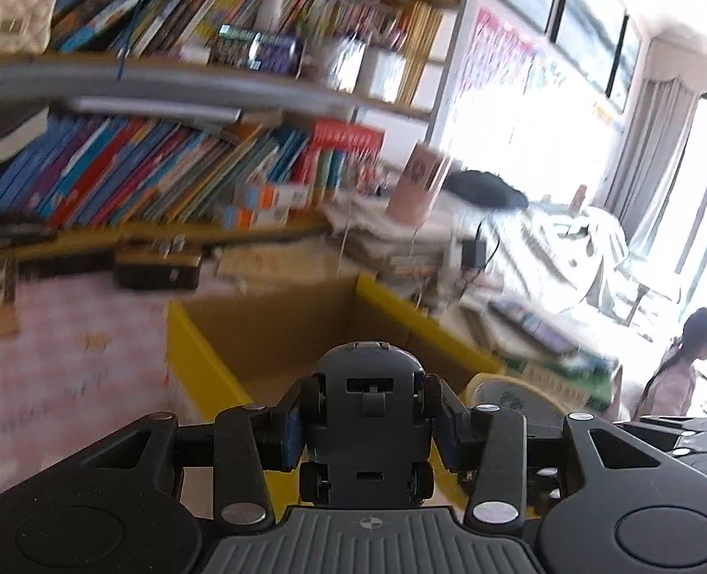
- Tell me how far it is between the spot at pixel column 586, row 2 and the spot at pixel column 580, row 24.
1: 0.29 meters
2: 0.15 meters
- 2
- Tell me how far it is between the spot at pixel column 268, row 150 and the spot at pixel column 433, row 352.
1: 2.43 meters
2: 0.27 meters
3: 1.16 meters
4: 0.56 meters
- 4
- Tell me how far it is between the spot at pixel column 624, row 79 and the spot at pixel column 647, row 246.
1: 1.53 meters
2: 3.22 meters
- 1
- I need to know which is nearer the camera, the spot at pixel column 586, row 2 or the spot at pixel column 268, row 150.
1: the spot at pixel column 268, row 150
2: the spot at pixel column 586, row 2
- 1
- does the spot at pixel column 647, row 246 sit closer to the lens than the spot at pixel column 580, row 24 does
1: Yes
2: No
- 2
